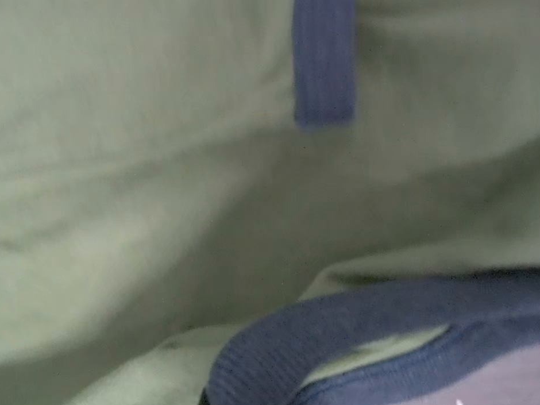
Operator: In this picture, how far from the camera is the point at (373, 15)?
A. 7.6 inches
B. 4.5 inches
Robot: B. 4.5 inches
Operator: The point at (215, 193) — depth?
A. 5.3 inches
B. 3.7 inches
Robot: A. 5.3 inches
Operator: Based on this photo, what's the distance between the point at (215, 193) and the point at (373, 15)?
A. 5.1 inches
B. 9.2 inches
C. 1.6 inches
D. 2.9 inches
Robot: D. 2.9 inches
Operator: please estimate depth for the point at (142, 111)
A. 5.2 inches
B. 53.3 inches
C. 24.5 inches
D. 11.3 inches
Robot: A. 5.2 inches
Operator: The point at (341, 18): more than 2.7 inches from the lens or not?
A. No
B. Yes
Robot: B. Yes
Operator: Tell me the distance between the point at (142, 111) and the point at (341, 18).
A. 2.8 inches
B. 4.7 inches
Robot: A. 2.8 inches
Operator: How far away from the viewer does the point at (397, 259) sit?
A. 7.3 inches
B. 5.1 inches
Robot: B. 5.1 inches
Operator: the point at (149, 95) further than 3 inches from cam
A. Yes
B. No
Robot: A. Yes
